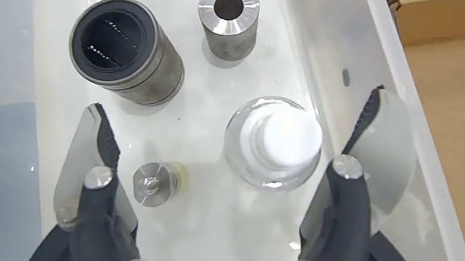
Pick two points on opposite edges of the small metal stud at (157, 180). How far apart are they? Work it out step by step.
True size ≈ 2.5 cm
Edges: (157, 162), (157, 206)
Size in the image = 206 - 162 = 44 px
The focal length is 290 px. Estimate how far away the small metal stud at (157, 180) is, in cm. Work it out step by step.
Depth = focal length · true size / size in the image = 290 · 2.5 / 44 = 16.5 cm
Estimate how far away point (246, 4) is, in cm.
17.6
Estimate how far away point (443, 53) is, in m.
0.210
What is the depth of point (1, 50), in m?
0.149
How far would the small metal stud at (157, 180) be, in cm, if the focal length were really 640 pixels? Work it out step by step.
Depth = focal length · true size / size in the image = 640 · 2.5 / 44 = 36.4 cm
